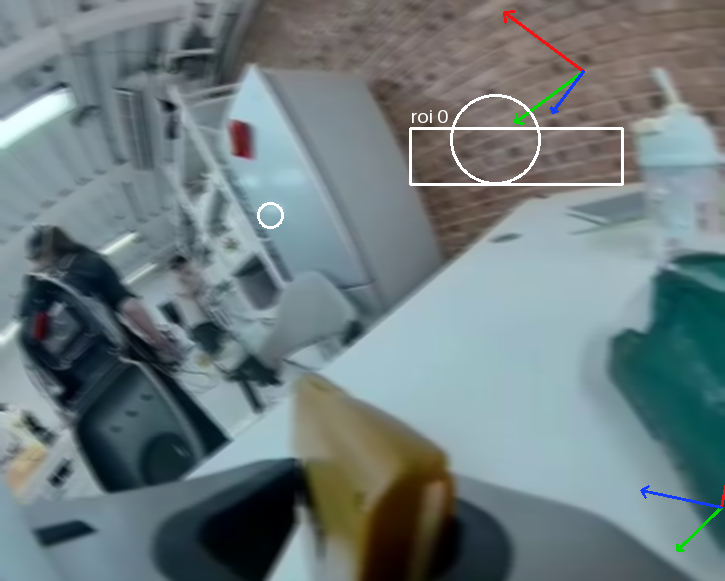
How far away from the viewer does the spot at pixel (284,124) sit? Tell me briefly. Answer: 0.701 meters, roughly.
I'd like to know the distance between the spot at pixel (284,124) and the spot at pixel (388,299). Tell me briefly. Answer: About 0.691 meters.
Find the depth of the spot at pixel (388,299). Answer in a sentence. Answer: It's about 0.913 meters away.
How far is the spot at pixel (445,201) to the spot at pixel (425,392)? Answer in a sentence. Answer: They're about 1.140 meters apart.
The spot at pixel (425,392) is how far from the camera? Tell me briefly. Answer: 0.182 meters or so.
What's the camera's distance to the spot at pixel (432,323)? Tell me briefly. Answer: About 0.281 meters from the camera.
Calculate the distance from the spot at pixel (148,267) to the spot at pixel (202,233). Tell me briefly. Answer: Roughly 3.883 meters.
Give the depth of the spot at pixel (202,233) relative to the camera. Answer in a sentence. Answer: I'd say 1.848 meters.
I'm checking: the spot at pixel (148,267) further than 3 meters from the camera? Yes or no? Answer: yes
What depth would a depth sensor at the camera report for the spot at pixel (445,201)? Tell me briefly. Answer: Around 1.143 meters.
